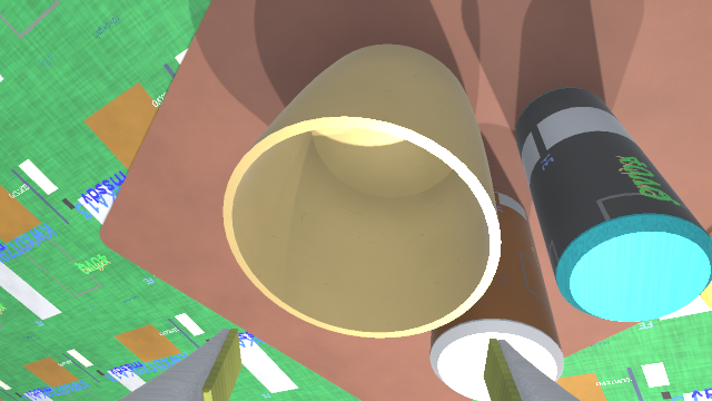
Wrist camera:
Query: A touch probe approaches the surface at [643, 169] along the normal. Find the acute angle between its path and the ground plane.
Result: 0°.
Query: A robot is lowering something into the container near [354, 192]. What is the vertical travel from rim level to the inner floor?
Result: 116 millimetres.
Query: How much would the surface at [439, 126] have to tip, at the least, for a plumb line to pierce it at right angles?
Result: 90°.
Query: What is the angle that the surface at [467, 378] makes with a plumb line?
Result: 90°.
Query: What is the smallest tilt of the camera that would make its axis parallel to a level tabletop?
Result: 54°.
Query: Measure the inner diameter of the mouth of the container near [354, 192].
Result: 112 millimetres.
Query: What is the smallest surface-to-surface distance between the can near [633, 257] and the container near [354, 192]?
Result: 20 millimetres.
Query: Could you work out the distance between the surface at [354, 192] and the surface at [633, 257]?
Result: 186 millimetres.
